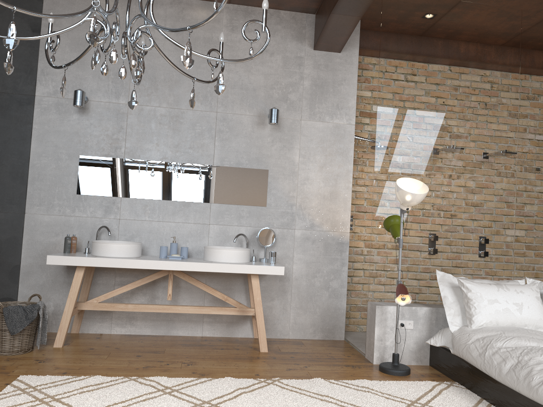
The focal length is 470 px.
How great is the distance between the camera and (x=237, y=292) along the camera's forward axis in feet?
15.4

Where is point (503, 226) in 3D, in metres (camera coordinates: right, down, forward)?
(2.19, 0.21, 4.43)

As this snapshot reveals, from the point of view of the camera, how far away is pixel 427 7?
442cm

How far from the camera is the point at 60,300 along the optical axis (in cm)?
445

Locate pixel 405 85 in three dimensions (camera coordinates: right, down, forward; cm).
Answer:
(124, -109, 435)

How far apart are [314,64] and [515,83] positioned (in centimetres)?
195

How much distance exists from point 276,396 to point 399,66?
306 cm

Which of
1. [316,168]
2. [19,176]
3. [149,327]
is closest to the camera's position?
[19,176]

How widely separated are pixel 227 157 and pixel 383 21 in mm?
1950

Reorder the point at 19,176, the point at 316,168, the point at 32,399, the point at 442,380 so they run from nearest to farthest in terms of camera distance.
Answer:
the point at 32,399 < the point at 442,380 < the point at 19,176 < the point at 316,168

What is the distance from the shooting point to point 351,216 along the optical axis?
16.8ft

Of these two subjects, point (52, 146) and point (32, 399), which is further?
point (52, 146)

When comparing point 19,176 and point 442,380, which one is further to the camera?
point 19,176

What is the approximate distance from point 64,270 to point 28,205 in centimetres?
70

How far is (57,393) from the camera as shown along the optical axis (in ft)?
9.48

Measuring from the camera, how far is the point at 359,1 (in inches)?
157

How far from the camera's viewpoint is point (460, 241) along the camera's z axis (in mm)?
4362

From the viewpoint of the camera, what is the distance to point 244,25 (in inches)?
97.1

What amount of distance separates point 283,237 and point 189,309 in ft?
3.83

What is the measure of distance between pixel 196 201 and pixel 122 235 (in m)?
0.79

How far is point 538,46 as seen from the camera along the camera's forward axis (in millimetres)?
4563

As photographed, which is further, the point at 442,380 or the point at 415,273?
the point at 415,273

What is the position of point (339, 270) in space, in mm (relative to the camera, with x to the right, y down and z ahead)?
(701, 685, 4840)
